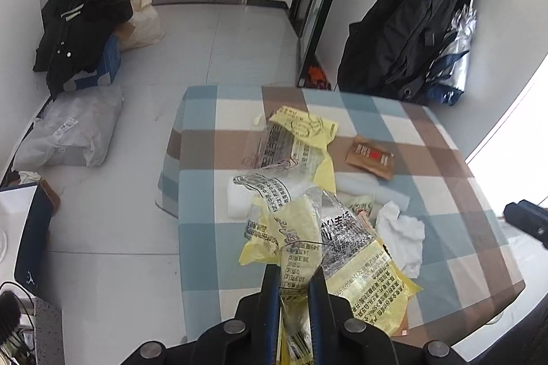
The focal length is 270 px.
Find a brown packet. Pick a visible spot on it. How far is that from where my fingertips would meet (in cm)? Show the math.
Where the fingertips would meet: at (291, 279), depth ≈ 13.1 cm
Brown packet: at (364, 154), depth ≈ 33.2 cm
Ahead = object depth − fingertip depth = 33.2 − 13.1 = 20.1 cm
Right of the fingertips ≈ 9.3 cm
Down from the fingertips ≈ -10.4 cm
Total distance = √(ahead² + right² + down²) = √(20.1² + 9.3² + (-10.4)²) = 24.5 cm
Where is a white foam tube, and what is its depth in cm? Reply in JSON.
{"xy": [347, 184], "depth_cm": 29.3}
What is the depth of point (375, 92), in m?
0.527
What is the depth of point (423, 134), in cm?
40.8
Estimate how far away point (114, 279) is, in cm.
55.6
